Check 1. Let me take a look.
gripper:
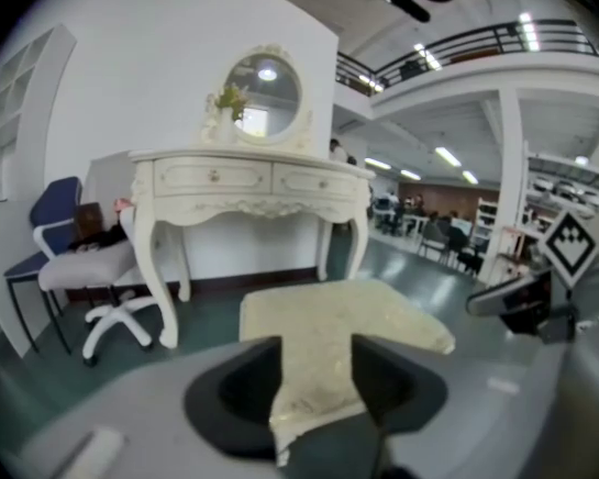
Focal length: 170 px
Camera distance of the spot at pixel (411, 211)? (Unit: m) 5.24 m
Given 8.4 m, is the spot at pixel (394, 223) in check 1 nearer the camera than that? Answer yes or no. Yes
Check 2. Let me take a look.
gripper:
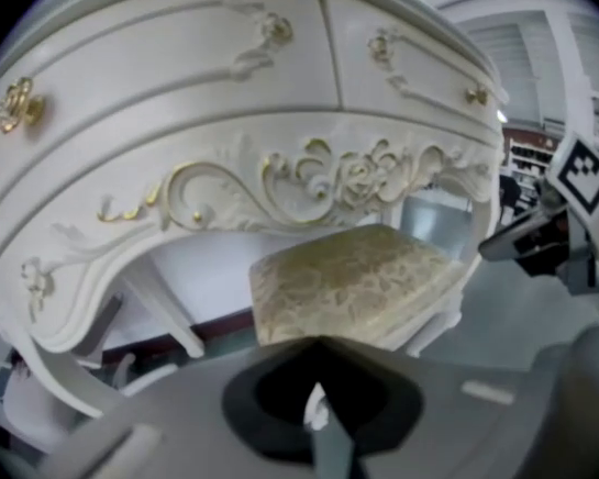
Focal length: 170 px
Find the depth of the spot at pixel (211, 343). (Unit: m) 0.59 m
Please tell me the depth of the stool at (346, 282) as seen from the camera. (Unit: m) 0.20 m
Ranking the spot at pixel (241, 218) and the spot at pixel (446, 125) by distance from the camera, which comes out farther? The spot at pixel (446, 125)
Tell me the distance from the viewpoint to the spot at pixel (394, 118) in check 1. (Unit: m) 2.50 m
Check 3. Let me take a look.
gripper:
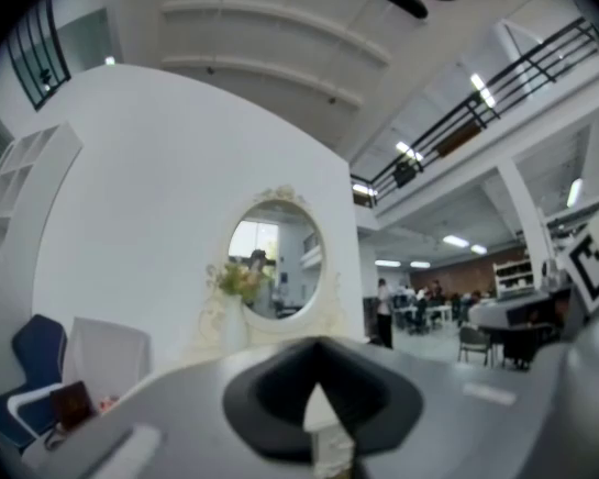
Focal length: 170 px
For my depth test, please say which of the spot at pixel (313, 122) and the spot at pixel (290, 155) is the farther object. The spot at pixel (313, 122)
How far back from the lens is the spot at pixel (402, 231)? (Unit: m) 3.45 m
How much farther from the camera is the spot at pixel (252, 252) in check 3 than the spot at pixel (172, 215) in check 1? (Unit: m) 0.26 m
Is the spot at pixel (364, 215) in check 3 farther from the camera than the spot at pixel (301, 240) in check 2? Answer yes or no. Yes
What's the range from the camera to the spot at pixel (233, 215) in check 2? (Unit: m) 0.10 m
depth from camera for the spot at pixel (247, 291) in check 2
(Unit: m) 0.61 m
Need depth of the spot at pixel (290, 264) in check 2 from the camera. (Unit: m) 0.27 m
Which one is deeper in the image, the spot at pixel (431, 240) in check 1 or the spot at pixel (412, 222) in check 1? The spot at pixel (412, 222) in check 1
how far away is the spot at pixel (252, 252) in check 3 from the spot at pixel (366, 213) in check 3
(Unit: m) 2.91 m
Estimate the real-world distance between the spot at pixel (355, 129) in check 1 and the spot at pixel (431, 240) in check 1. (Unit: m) 2.98 m
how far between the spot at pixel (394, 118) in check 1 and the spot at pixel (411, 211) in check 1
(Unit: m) 3.79 m
